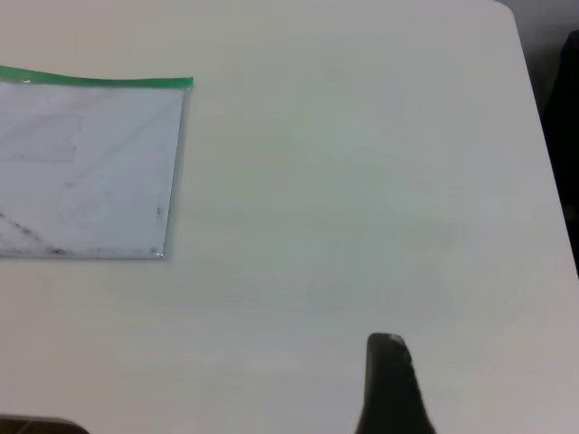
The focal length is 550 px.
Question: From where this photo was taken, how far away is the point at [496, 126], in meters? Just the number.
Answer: 0.629

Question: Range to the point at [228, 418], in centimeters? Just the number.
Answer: 44.7

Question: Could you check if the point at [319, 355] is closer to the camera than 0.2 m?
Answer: nope

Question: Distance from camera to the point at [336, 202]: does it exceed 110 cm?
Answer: nope

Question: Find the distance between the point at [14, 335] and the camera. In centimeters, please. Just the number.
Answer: 47.6

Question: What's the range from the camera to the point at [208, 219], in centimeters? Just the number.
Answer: 54.6

